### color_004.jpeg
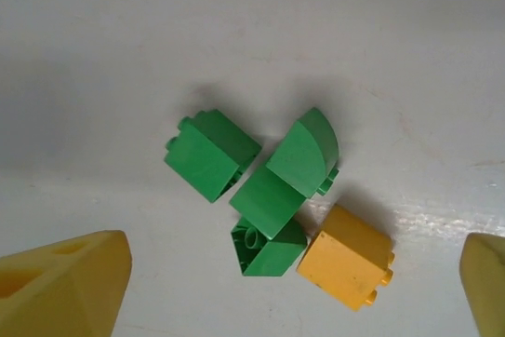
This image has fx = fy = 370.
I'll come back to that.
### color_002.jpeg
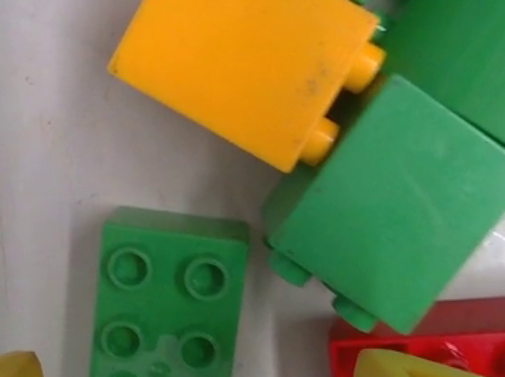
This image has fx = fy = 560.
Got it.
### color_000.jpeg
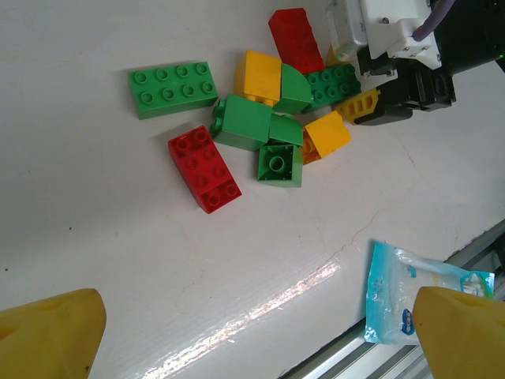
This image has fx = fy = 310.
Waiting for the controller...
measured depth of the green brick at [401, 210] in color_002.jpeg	10.0cm
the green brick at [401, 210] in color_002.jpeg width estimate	3.7cm
